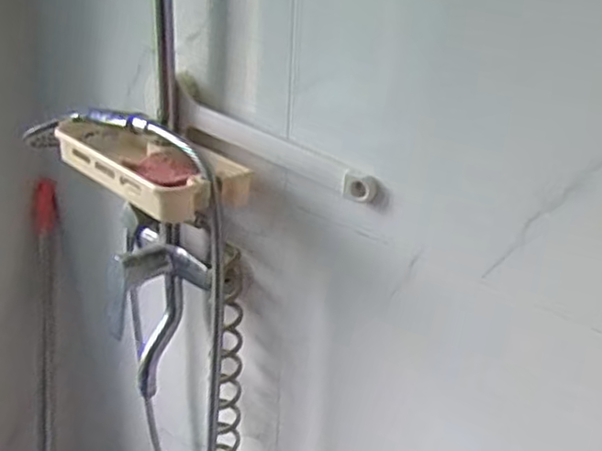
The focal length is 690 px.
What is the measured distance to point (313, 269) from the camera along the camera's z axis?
0.762 metres

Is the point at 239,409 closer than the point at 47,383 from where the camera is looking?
Yes

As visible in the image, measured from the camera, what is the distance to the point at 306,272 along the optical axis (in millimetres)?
772

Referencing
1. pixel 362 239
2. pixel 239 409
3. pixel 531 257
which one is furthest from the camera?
pixel 239 409

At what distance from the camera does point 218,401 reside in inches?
33.65

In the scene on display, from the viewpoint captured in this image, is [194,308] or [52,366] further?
[52,366]

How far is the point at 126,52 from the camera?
1.120 metres

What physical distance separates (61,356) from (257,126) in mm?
716

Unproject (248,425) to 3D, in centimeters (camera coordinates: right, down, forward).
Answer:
(-7.1, 27.1, 93.7)

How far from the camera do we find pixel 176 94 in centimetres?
81.3

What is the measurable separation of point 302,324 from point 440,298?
0.217 meters

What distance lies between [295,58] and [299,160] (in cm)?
10.4

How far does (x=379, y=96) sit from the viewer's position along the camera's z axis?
2.157ft

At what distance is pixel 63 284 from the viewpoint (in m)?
1.188

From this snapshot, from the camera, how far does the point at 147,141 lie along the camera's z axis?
0.849 metres

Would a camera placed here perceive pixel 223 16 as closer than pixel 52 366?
Yes

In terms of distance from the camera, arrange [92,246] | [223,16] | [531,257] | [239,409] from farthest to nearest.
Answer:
[92,246] → [239,409] → [223,16] → [531,257]

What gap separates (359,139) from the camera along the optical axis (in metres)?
0.673

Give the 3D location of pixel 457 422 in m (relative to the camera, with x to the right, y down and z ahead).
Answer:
(0.145, 0.182, 0.637)

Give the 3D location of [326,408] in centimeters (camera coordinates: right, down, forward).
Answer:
(3.0, 21.5, 81.4)

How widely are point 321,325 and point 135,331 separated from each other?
332 mm

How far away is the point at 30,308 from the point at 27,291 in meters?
0.030

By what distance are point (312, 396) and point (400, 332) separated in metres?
0.200
